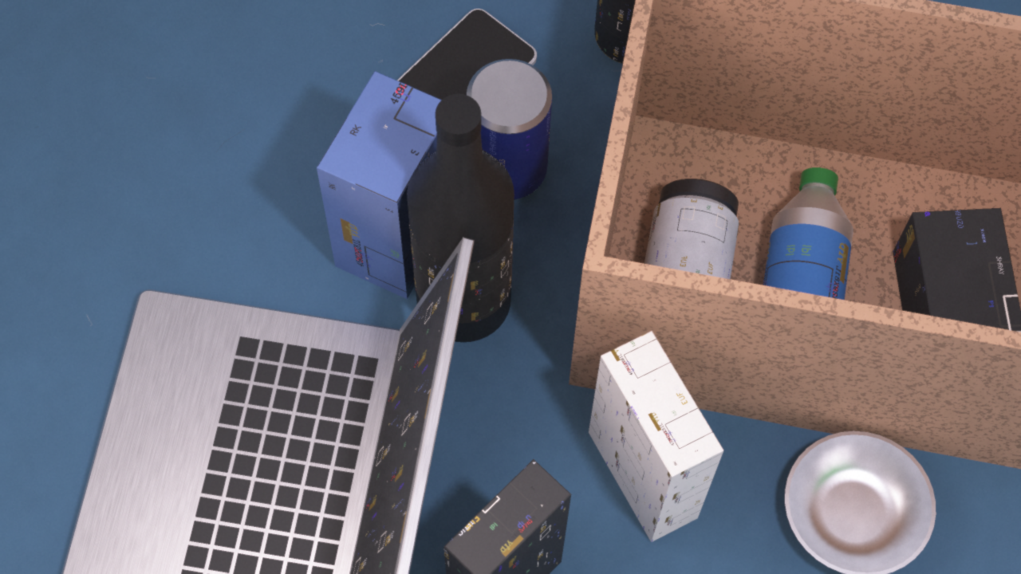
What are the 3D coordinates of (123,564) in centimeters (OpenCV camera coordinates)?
(-28.9, 20.7, 131.5)

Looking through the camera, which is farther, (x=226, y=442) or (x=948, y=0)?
(x=948, y=0)

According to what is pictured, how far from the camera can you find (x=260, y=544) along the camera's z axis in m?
1.321

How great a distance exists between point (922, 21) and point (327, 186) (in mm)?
450

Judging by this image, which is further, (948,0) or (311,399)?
(948,0)

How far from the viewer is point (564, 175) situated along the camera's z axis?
1464 millimetres

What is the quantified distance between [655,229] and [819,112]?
0.557ft

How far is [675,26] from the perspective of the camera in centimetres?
135.1

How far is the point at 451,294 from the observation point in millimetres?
1206

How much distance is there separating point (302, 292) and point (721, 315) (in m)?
0.374

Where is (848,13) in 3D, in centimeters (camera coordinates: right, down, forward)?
(24.7, -20.0, 129.1)

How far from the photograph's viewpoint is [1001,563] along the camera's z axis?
52.57 inches

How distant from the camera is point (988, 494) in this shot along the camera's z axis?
1.357 meters

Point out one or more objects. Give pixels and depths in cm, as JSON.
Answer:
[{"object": "bottle", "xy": [460, 210], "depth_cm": 121.2}]

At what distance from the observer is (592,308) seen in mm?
1245

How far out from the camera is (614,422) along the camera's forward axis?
1.276 m

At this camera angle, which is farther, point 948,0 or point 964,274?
point 948,0

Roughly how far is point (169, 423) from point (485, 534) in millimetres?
322
